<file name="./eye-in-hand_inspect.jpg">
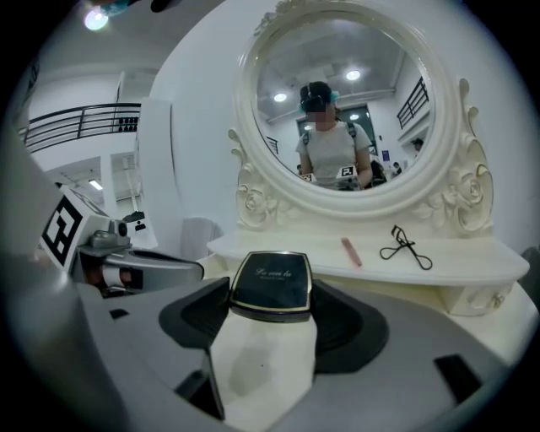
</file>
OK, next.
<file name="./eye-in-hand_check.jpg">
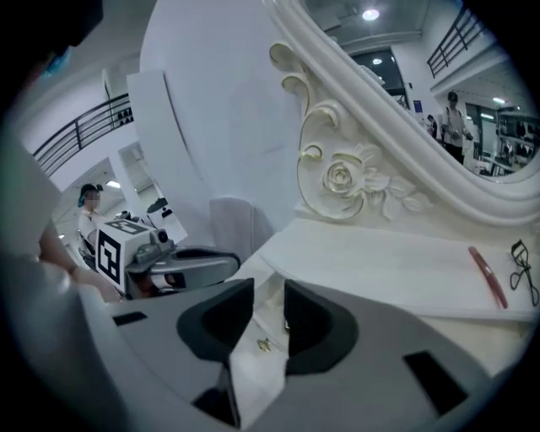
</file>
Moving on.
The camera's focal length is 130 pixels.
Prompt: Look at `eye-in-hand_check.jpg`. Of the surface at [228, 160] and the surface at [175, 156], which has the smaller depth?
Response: the surface at [228, 160]

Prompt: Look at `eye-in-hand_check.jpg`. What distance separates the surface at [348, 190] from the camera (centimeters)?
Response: about 16.4 cm

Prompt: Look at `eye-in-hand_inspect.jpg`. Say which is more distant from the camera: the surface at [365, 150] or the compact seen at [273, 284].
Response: the surface at [365, 150]

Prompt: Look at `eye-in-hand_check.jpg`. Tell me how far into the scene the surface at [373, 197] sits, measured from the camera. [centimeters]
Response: about 15.8 cm

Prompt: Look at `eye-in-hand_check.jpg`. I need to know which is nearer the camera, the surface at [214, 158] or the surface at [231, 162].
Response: the surface at [231, 162]

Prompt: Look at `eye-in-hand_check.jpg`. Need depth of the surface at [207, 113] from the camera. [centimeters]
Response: about 36.2 cm

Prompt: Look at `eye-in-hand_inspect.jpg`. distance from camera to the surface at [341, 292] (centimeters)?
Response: about 7.5 cm

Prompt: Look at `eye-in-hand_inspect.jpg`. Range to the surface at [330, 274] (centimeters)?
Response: about 16.7 cm

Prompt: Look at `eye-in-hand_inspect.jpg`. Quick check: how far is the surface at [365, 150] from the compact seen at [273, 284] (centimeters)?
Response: about 29.3 cm

